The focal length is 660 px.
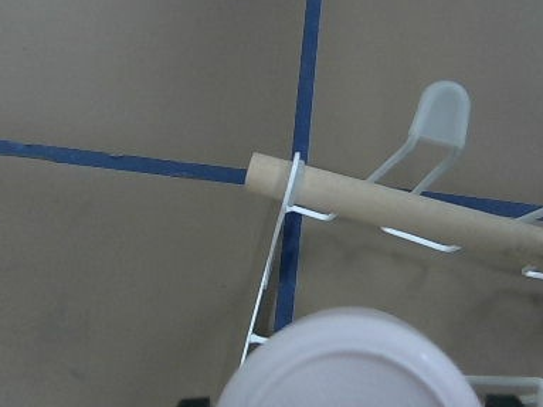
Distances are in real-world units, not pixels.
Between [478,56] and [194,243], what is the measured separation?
22.3 centimetres

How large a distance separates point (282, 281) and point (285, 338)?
0.242 meters

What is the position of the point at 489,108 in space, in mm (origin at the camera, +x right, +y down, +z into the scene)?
(141, -61, 417)

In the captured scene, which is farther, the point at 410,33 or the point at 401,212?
the point at 410,33

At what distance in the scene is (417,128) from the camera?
0.803 ft

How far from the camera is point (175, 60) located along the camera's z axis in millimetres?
421

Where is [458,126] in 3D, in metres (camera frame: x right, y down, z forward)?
(0.071, -0.029, 0.245)

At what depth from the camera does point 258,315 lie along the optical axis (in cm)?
37.4

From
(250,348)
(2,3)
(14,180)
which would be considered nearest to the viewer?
(250,348)

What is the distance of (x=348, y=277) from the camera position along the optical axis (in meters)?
0.382

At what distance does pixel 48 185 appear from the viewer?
1.292 ft

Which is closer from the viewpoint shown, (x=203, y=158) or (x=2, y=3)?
(x=203, y=158)

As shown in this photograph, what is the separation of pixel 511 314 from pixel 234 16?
25.6 cm

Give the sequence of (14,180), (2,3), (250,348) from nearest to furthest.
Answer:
1. (250,348)
2. (14,180)
3. (2,3)

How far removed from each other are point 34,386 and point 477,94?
316 mm

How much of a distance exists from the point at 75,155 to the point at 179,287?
10.3cm

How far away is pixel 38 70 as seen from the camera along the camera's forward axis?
16.38 inches

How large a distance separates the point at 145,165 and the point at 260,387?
0.281m

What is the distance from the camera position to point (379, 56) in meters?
0.426

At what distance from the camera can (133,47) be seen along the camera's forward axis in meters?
0.423

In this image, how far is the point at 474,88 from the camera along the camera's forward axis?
42.1 centimetres

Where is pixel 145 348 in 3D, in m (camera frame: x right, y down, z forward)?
(-0.069, 0.080, 0.367)
